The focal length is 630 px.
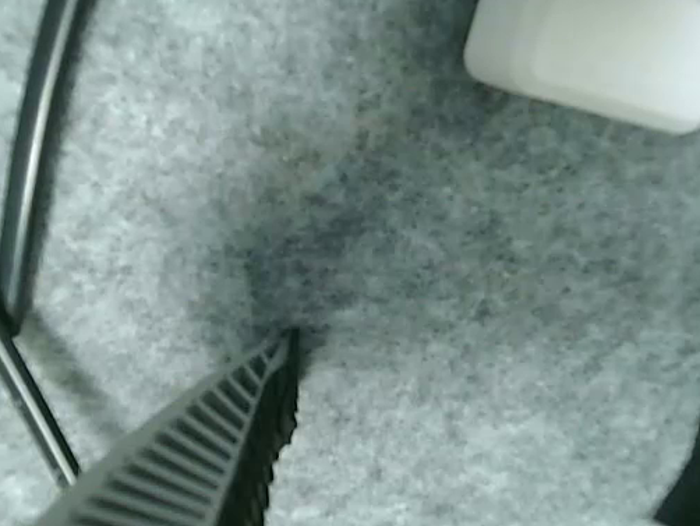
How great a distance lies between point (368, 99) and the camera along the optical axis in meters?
0.099

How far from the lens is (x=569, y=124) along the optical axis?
0.351 feet

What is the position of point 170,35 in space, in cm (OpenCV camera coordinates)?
(-2.6, -3.3, 9.1)

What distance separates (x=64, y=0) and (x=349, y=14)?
39 millimetres

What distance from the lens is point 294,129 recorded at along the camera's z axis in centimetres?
10.1

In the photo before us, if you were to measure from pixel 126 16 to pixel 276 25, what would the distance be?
0.021 meters

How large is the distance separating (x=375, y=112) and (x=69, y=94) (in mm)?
46

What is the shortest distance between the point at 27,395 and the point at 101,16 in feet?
0.210

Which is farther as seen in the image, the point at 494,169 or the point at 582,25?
the point at 494,169

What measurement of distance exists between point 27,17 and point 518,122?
7.6 cm

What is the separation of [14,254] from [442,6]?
0.077 m

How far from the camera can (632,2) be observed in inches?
3.11

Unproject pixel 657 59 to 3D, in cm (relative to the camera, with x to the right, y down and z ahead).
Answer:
(4.1, -2.7, 8.3)

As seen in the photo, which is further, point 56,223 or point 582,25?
point 56,223

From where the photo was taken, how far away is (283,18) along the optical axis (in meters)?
0.092

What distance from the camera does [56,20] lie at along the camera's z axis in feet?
0.271

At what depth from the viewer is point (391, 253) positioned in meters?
0.114

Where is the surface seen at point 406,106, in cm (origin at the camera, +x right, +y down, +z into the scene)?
(0.9, -2.5, 10.1)

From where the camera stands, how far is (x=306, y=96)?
98mm

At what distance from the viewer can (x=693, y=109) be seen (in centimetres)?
9.0
